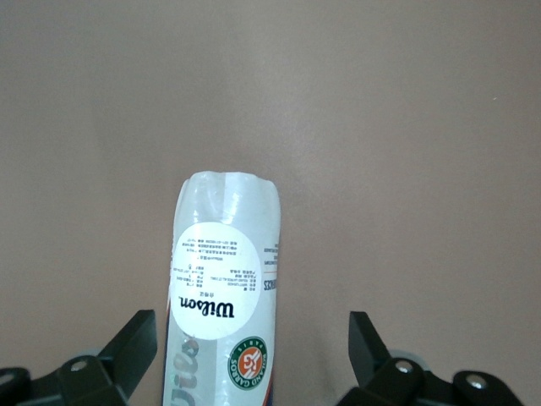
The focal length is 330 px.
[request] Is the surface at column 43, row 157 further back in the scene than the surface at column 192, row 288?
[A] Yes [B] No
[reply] A
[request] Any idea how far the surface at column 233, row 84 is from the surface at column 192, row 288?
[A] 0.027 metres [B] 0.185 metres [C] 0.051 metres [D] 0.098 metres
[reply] B
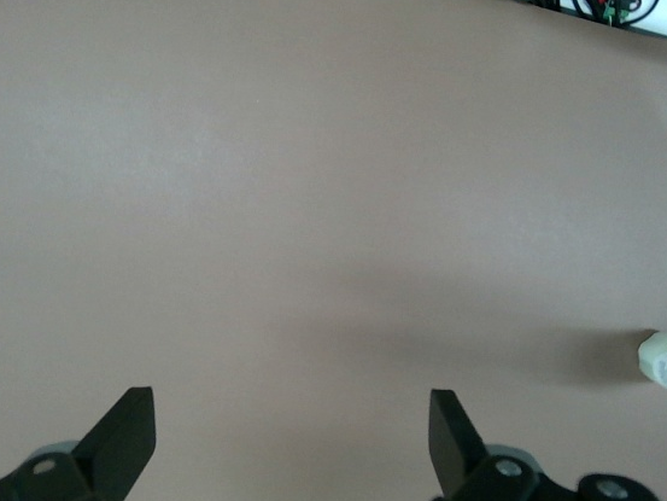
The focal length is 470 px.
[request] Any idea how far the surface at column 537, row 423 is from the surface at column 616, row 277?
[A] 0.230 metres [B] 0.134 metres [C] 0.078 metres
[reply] A
